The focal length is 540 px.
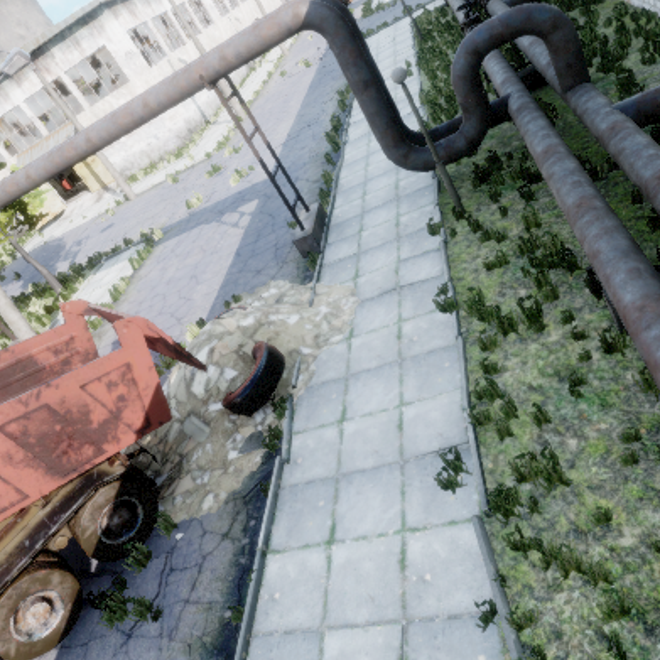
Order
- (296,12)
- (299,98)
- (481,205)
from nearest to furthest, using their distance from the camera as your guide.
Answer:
(296,12)
(481,205)
(299,98)

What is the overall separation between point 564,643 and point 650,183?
5.78 meters

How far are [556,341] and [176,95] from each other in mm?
9216

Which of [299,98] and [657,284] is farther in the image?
[299,98]

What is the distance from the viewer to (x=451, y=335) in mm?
9187

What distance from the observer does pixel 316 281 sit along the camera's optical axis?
12.5 meters

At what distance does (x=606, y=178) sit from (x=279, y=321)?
22.3 feet

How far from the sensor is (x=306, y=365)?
1040 centimetres

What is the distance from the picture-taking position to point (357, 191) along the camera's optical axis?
50.7 ft

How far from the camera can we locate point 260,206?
1857 cm

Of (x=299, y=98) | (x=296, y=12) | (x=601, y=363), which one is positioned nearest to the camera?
(x=601, y=363)

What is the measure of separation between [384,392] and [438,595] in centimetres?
322

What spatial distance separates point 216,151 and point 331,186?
14.8 m

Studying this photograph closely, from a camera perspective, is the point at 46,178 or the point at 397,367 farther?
the point at 46,178

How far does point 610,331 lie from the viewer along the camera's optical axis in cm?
724

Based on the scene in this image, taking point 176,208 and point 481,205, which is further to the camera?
point 176,208

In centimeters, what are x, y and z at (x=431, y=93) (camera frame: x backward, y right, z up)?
(-1864, 359, 850)

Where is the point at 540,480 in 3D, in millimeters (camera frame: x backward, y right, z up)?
(-6724, 2411, -1675)

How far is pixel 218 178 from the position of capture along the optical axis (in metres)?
24.6

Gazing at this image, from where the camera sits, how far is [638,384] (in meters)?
6.99

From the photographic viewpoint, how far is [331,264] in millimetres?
12969

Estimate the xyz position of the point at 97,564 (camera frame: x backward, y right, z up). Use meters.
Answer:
(-9.28, -3.89, -3.82)

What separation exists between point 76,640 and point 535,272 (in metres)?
9.10
